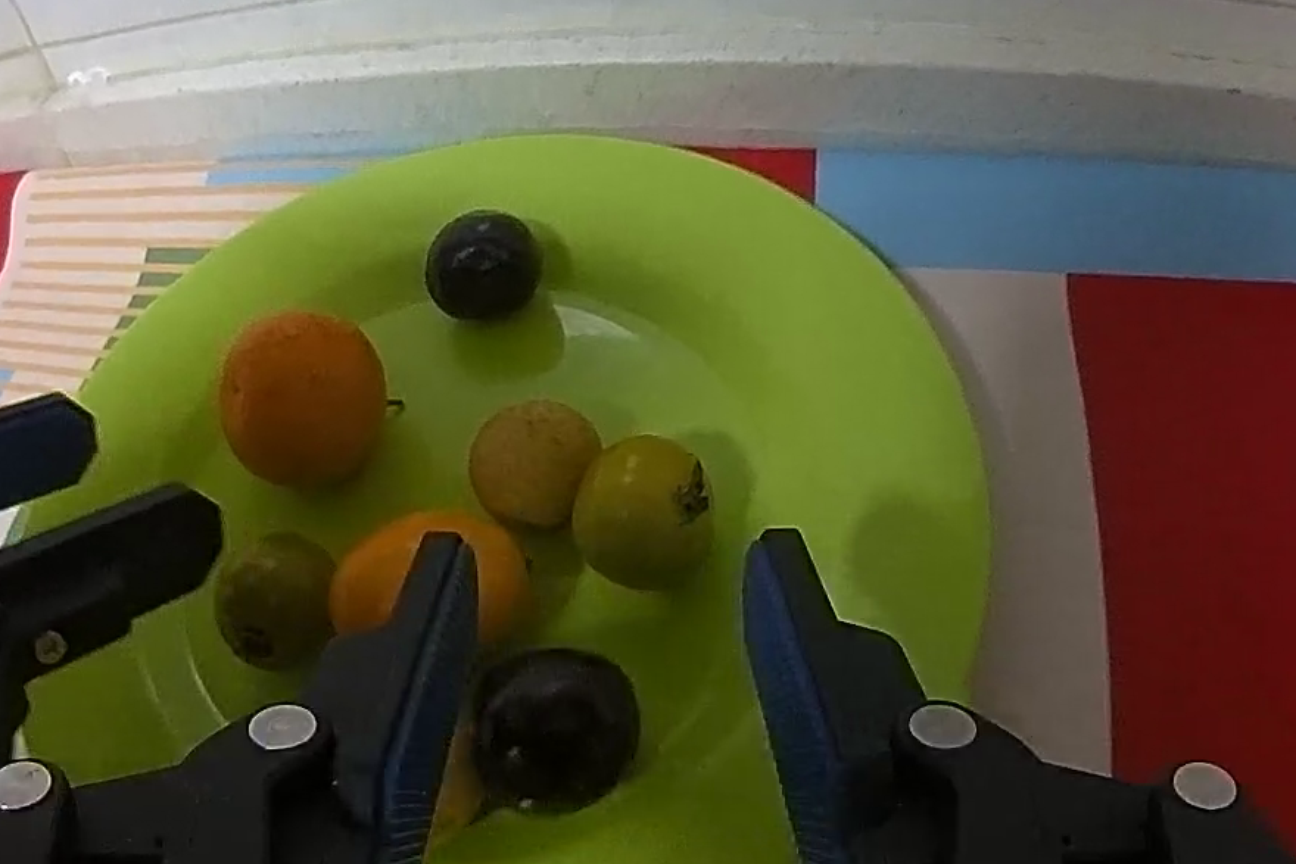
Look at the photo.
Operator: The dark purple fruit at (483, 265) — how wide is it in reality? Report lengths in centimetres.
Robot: approximately 2.8 centimetres
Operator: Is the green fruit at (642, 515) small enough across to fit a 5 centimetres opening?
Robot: yes
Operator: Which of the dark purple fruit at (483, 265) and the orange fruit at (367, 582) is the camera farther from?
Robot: the dark purple fruit
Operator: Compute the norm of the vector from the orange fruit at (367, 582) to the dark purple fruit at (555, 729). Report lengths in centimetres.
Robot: approximately 4.7 centimetres
